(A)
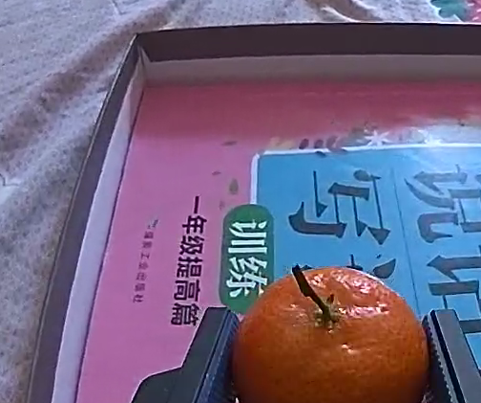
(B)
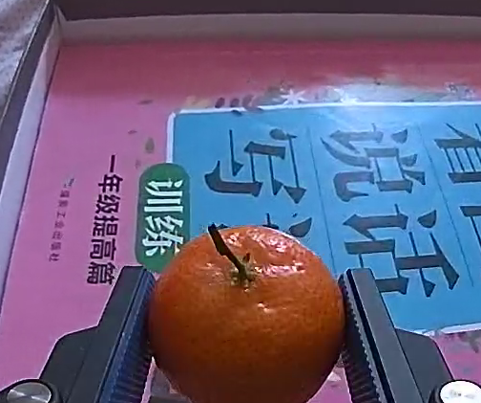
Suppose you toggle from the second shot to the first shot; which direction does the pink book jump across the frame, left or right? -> Right.
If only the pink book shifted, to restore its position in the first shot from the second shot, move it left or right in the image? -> Right.
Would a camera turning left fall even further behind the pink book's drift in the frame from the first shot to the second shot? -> No.
